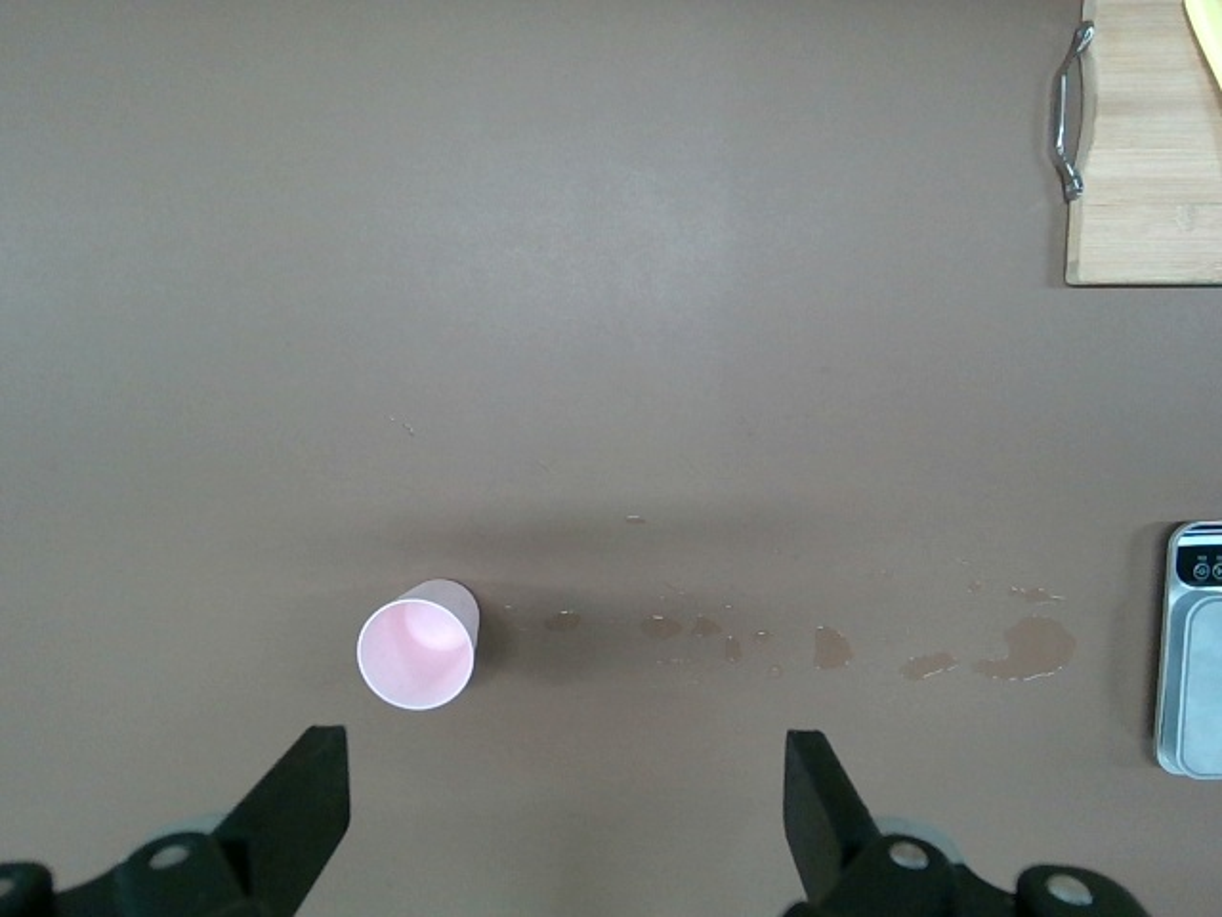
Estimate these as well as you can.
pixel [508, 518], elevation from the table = 0 millimeters
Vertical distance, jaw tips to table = 396 millimeters
